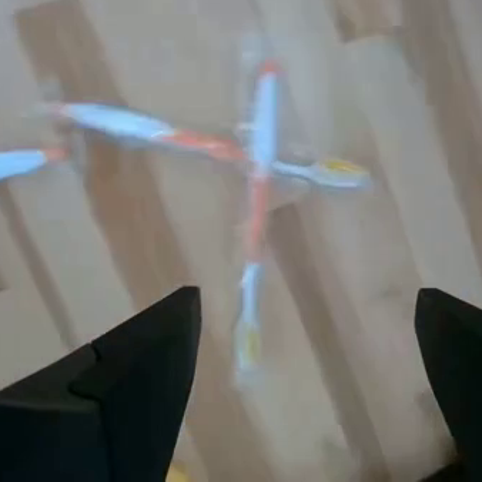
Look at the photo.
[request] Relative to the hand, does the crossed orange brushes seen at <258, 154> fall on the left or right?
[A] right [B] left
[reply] [B]
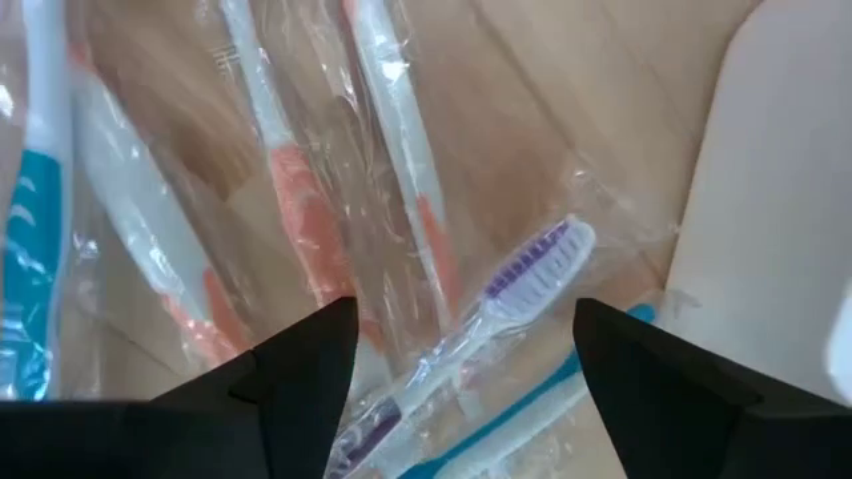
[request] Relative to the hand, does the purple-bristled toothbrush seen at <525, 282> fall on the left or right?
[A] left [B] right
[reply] [B]
